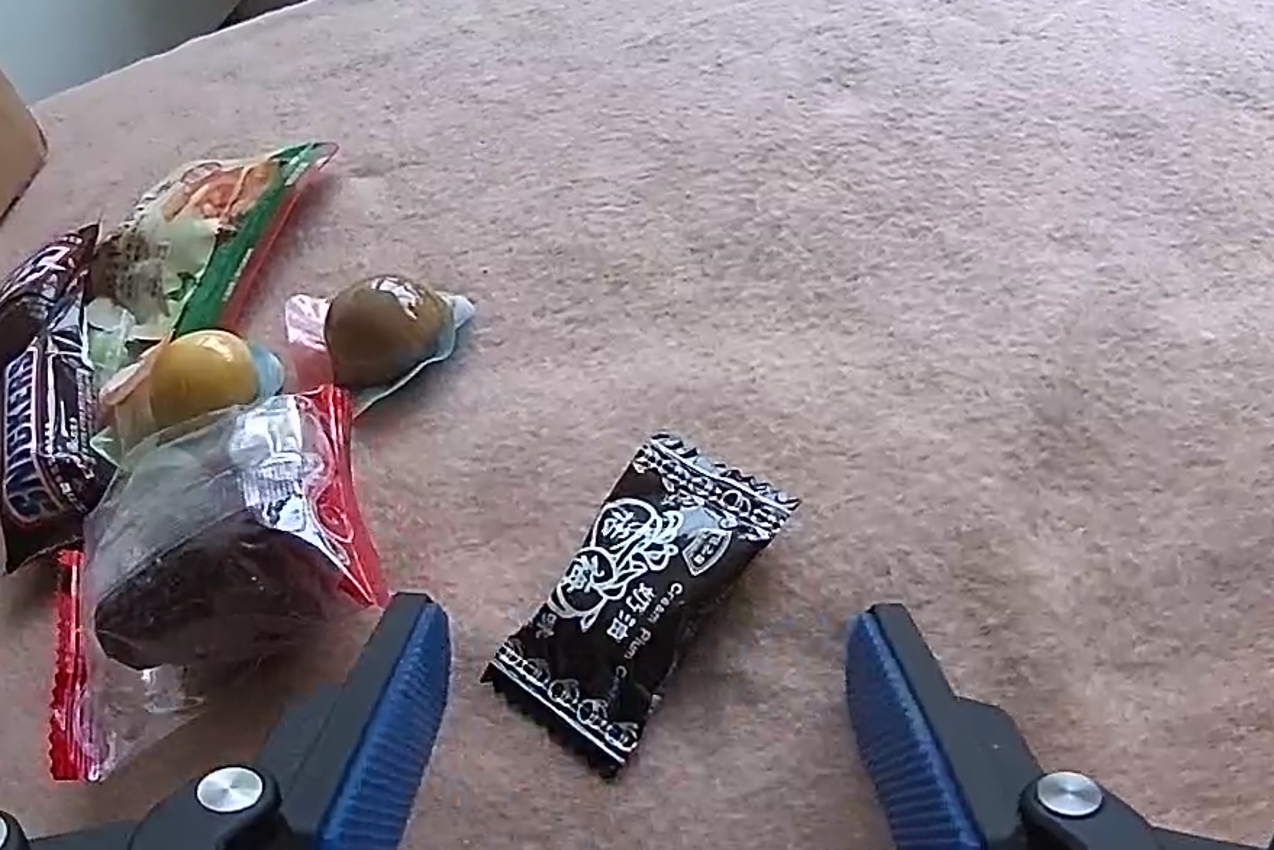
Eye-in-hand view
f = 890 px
From the image, the width of the black candy wrapper at (644, 596) is estimated at 0.9 in.
The maximum extent of the black candy wrapper at (644, 596) is roughly 2.0 in.
